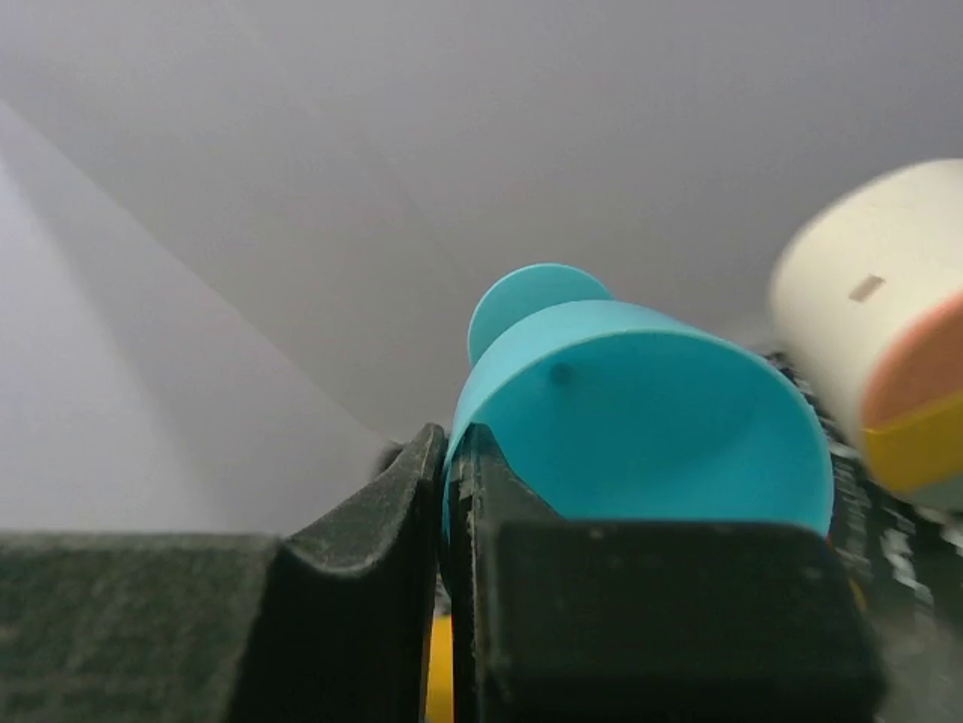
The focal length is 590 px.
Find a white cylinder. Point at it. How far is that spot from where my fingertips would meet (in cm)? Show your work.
Where the fingertips would meet: at (450, 433), depth ≈ 14.9 cm
White cylinder: at (867, 282), depth ≈ 43.3 cm
Ahead = object depth - fingertip depth = 43.3 - 14.9 = 28.4 cm
Right of the fingertips ≈ 29.2 cm
Down from the fingertips ≈ -7.9 cm
Distance = sqrt(ahead^2 + right^2 + down^2) = sqrt(28.4^2 + 29.2^2 + (-7.9)^2) = 41.5 cm
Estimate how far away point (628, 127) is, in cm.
65.4
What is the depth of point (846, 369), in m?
0.433
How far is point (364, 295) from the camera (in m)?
0.937
